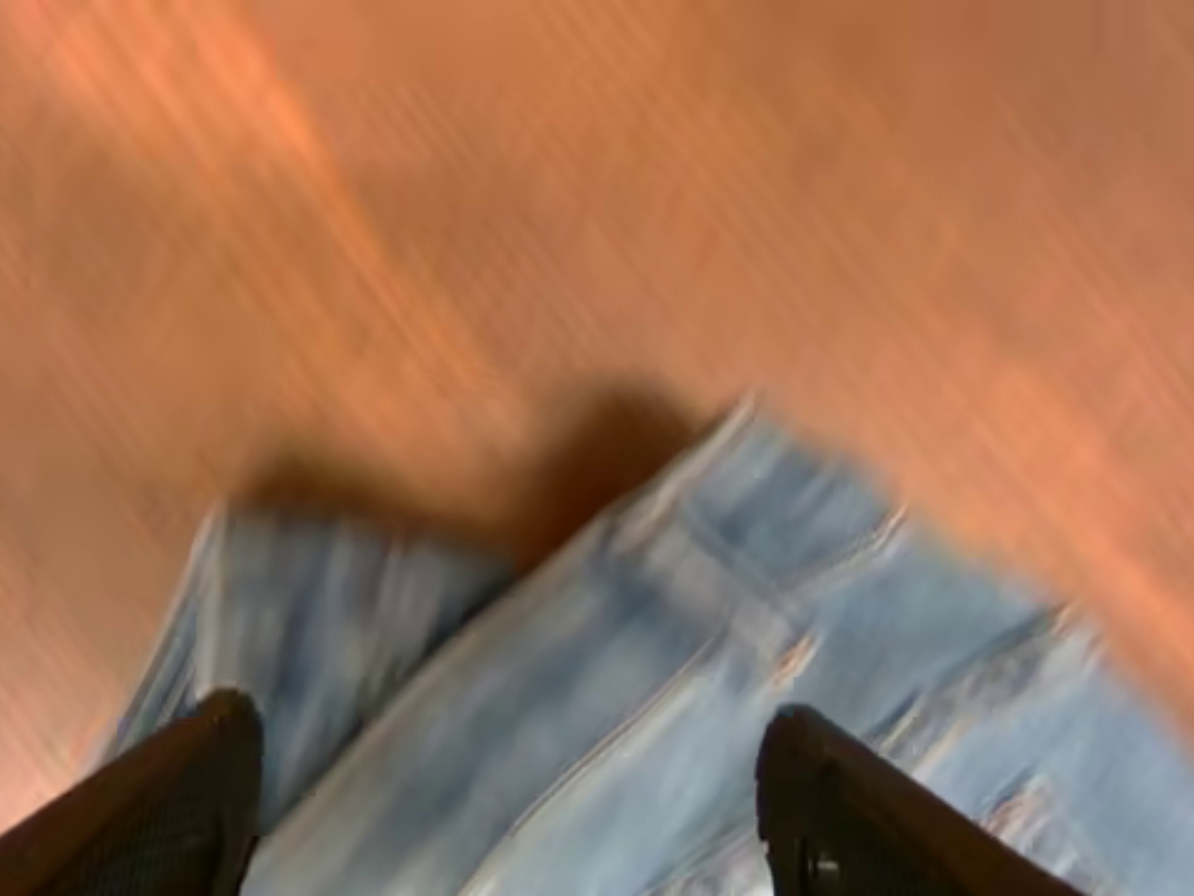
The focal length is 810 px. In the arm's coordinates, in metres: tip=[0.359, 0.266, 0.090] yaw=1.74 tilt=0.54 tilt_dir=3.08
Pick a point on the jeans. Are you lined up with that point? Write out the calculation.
Jeans: at (518, 720)
Spot straight below the gripper: (458, 621)
Error right in the image ≈ 0.014 m
Error up in the image ≈ -0.023 m
Image right, in the arm's axes = (cos(yaw), sin(yaw)) = (cos(1.74), sin(1.74)) = (-0.168, 0.986)
Image up, in the arm's axes = (-sin(yaw), cos(yaw)) = (-0.986, -0.168)
Move = error right × image right + error up × image up = 0.014 × (-0.168, 0.986) + (-0.023) × (-0.986, -0.168) = (0.020, 0.018) m
New position = tip + move = (0.359, 0.266) + (0.020, 0.018) = (0.379, 0.284) m
Distance to move = √(0.020² + 0.018²) = 0.027 m
Lined up (within 0.02 m)? 0.027 ≥ 0.02, so no
